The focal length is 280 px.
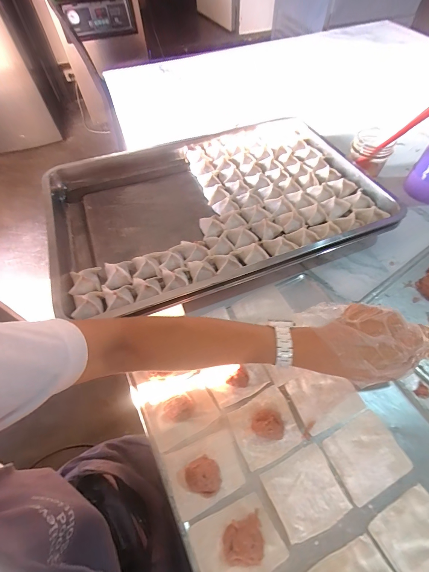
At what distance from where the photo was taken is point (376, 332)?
273 mm

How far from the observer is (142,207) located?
564mm

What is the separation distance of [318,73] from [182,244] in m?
1.15

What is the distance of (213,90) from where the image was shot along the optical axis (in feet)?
3.87

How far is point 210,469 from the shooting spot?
1.042 feet

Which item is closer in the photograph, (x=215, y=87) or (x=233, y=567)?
(x=233, y=567)

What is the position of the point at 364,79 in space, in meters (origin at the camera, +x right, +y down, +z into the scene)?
(0.618, -0.850, 1.133)

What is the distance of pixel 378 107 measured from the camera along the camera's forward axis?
3.927 ft

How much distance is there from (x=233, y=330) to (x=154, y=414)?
0.566 feet

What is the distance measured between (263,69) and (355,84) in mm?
397

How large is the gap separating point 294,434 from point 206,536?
147 millimetres

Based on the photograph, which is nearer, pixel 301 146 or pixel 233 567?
pixel 233 567

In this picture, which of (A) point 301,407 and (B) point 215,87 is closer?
(A) point 301,407

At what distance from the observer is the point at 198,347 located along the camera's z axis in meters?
0.30

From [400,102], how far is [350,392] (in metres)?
1.35

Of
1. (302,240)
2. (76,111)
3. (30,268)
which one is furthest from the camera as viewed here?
(76,111)

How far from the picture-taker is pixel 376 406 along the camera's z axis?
1.200ft

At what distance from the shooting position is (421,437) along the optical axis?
34.4cm

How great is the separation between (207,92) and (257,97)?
24.4 centimetres

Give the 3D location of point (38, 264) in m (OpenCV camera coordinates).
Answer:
(-0.893, -0.110, 1.400)

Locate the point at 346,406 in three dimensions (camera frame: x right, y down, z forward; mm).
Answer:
(175, 159, 364)

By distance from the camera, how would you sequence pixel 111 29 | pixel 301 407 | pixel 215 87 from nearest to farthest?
pixel 301 407
pixel 215 87
pixel 111 29

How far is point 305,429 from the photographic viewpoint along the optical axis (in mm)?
352
